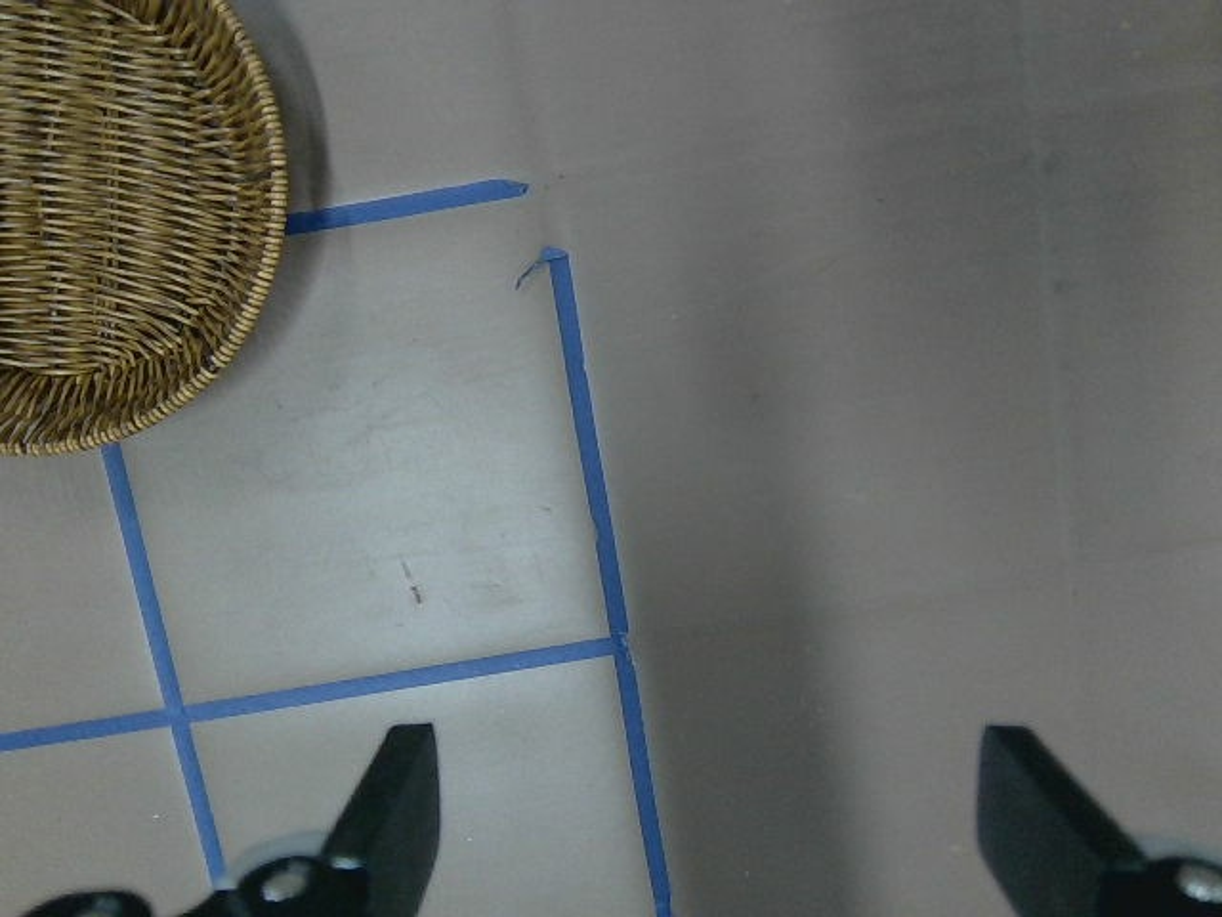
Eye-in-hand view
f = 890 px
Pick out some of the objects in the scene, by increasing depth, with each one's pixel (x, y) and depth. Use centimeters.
1. brown wicker basket: [144, 167], 42.0 cm
2. blue tape: [407, 205], 42.8 cm
3. blue tape: [31, 738], 47.5 cm

